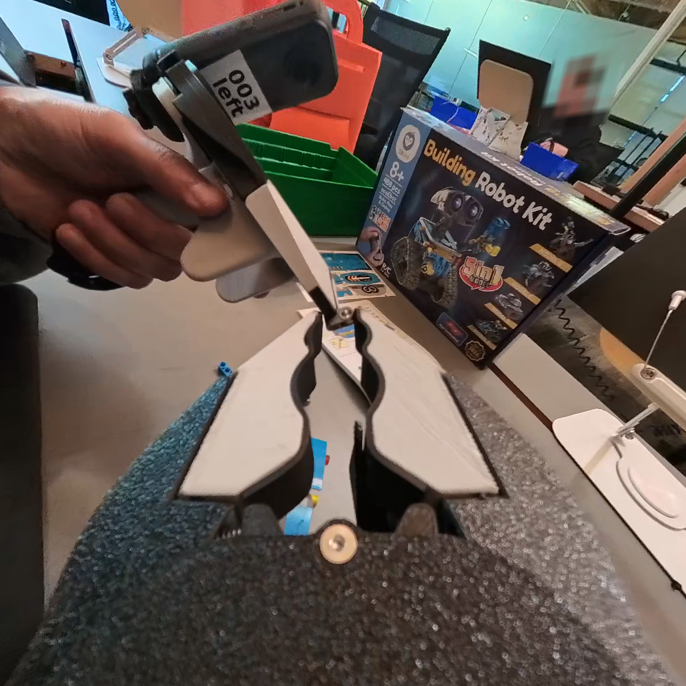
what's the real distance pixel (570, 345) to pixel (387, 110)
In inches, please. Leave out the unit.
75.7
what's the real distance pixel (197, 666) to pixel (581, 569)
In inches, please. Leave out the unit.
2.3
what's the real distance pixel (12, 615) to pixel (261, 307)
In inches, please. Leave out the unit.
12.0
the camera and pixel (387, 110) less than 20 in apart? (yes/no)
no
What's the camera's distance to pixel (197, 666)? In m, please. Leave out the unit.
0.039
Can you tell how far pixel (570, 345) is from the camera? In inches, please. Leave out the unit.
84.0
